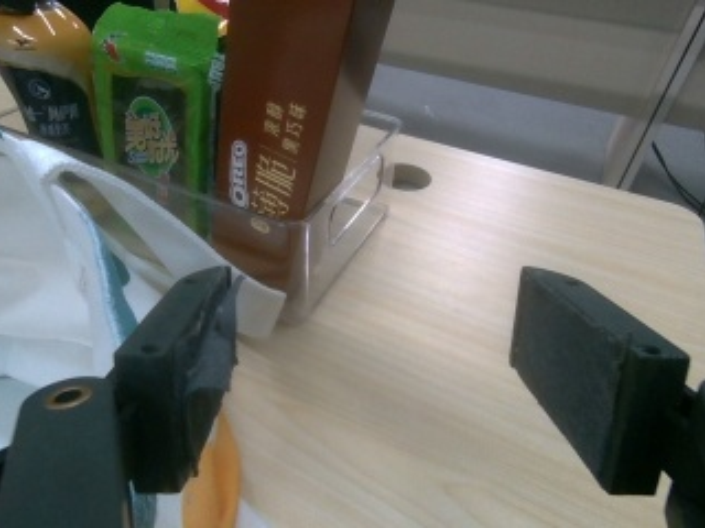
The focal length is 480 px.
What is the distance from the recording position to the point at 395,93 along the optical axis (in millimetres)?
2262

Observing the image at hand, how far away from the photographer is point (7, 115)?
0.33 meters

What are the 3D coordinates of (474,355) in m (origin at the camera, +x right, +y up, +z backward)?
(0.074, -0.055, -0.294)

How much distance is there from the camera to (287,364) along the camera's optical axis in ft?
0.92

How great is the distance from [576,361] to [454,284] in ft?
0.86

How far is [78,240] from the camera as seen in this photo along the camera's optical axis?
12.9 centimetres

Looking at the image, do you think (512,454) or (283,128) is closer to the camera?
(283,128)

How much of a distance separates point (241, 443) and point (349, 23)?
0.20 m

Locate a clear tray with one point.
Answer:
[349,216]

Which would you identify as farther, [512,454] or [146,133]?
[146,133]

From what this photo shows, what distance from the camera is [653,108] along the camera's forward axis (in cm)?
136.6

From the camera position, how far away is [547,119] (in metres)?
2.14

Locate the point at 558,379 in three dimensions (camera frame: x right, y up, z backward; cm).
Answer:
(3.6, -2.1, -8.7)

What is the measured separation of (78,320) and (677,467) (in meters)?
0.28

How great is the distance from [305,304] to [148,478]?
0.745ft

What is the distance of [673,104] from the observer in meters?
1.35

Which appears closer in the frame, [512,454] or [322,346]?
[512,454]

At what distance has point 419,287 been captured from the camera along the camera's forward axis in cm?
33.7
